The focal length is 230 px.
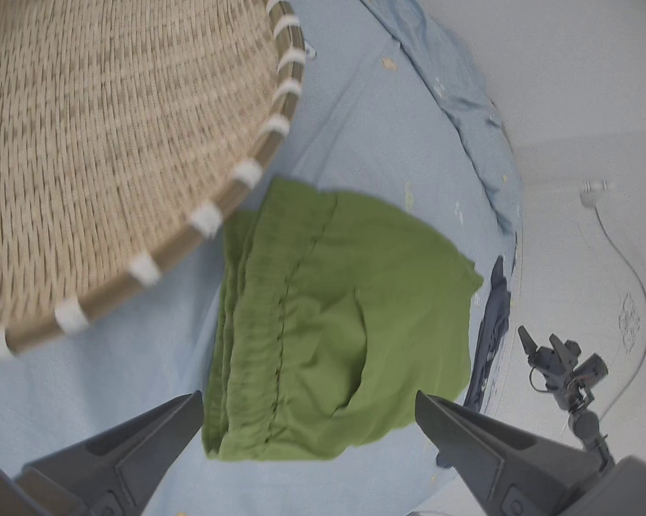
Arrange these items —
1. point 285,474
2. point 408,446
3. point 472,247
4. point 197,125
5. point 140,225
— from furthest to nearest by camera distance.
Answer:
point 472,247, point 408,446, point 285,474, point 197,125, point 140,225

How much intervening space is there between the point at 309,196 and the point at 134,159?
12.3cm

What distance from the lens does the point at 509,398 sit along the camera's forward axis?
68.2cm

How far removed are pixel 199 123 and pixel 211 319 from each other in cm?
13.2

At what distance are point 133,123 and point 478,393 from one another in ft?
2.779

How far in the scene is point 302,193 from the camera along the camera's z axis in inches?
6.80

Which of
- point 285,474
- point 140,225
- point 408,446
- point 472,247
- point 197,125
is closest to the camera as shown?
point 140,225

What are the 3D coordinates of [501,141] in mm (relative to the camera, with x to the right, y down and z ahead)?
(568, -384, 599)

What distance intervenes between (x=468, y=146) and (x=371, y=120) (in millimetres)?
409

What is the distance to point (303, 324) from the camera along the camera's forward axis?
0.153m

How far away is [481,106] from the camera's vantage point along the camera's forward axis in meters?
0.493

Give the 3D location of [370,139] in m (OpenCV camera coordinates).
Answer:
(0.057, -0.142, 0.261)

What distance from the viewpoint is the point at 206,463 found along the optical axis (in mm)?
121

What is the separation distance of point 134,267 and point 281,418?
123mm

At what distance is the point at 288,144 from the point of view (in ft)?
0.604

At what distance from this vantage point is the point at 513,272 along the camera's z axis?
0.892 meters

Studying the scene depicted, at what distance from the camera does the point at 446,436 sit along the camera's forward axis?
0.062 metres

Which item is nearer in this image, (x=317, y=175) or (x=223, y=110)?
(x=223, y=110)

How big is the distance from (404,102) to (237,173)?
368mm

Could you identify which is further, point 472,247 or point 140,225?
point 472,247

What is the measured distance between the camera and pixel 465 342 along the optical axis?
42.7cm

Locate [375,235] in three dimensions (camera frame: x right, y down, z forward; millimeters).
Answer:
(52, -22, 224)

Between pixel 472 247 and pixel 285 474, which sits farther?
pixel 472 247
